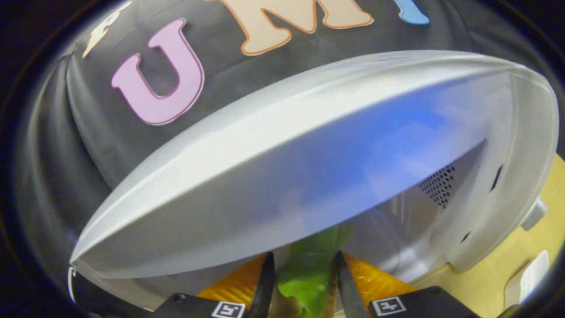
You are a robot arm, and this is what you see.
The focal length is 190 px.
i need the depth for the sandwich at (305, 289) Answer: Around 0.089 metres.
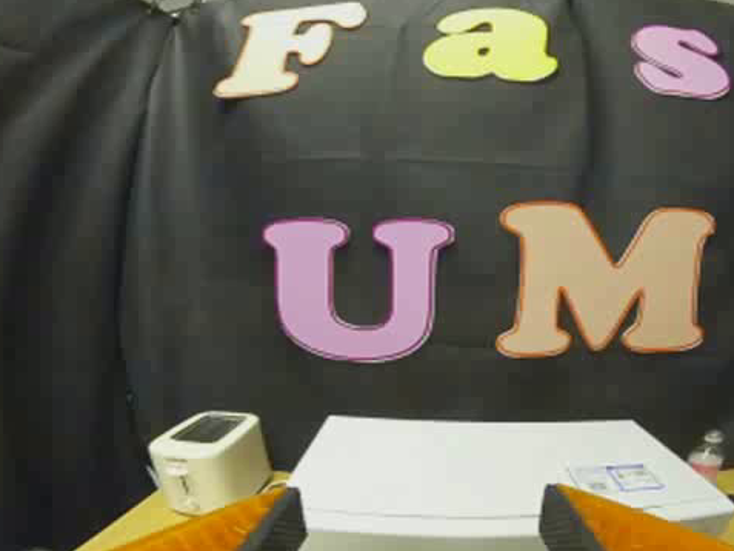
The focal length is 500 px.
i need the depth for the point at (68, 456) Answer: Around 0.697 metres.
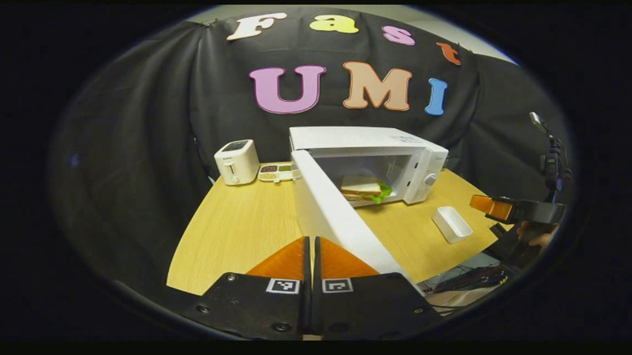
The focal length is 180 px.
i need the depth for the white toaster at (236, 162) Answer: Around 0.559 metres.
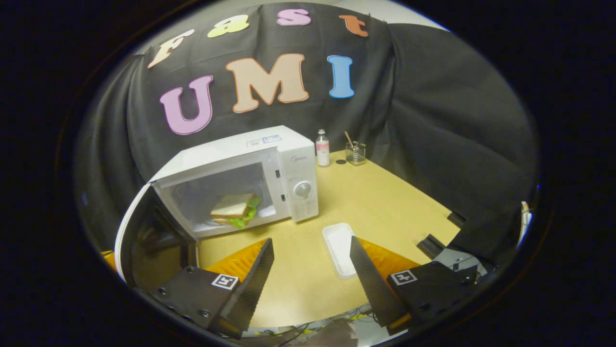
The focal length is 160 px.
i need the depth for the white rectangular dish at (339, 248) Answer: Around 0.330 metres.
